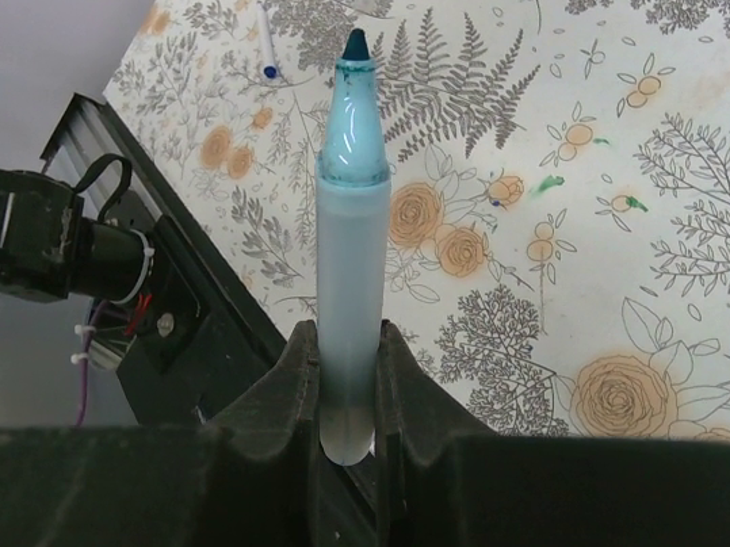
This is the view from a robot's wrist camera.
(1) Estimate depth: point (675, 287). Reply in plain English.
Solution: In camera coordinates, point (675, 287) has a depth of 0.223 meters.
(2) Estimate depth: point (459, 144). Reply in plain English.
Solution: In camera coordinates, point (459, 144) has a depth of 0.302 meters.
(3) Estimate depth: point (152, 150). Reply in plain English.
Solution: In camera coordinates, point (152, 150) has a depth of 0.506 meters.
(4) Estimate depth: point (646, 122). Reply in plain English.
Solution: In camera coordinates, point (646, 122) has a depth of 0.245 meters.
